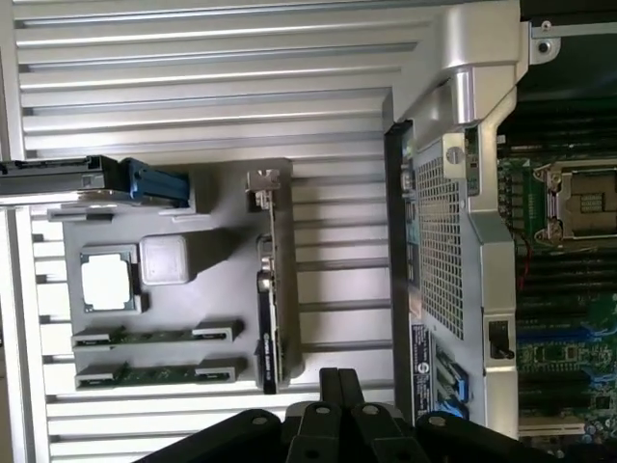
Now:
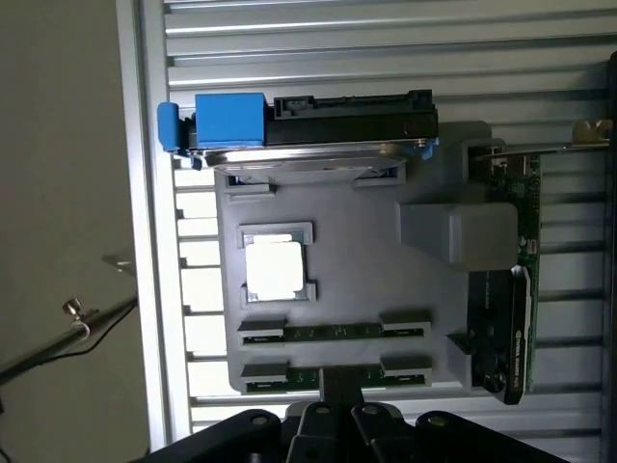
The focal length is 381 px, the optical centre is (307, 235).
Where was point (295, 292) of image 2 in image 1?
[124, 303]
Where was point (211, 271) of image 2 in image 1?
[61, 286]
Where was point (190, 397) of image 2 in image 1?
[47, 395]
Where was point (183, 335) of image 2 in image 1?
[40, 341]
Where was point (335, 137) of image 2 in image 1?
[35, 189]
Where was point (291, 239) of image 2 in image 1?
[120, 259]
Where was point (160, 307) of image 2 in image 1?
[21, 317]
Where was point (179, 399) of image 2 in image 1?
[38, 398]
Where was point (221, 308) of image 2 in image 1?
[69, 317]
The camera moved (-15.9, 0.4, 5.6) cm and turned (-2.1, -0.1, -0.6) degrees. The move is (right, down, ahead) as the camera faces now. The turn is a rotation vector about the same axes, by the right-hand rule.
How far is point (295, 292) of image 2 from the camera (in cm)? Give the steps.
In image 1: (124, 303)
Lens distortion: small
Corrected for the turn = (124, 303) rotated by (2.1, 0.1, 0.6) degrees = (125, 287)
Shift in x = 125 - 295 = -170 px
Pixels from centre = 125 - 307 = -182 px
Depth = (focal length * move right - pixels from centre * move ahead) / shift = (381 * (-15.9) - (-182) * 5.6) / (-170) = (-6057.9 - (-1019.2)) / (-170) = -5038.7 / (-170) = 29.6 cm
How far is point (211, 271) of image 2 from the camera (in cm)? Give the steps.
In image 1: (61, 286)
Lens distortion: small
Corrected for the turn = (61, 286) rotated by (2.1, 0.1, 0.6) degrees = (62, 269)
Shift in x = 62 - 211 = -149 px
Pixels from centre = 62 - 307 = -245 px
Depth = (focal length * move right - pixels from centre * move ahead) / shift = (381 * (-15.9) - (-245) * 5.6) / (-149) = (-6057.9 - (-1372)) / (-149) = -4685.9 / (-149) = 31.4 cm
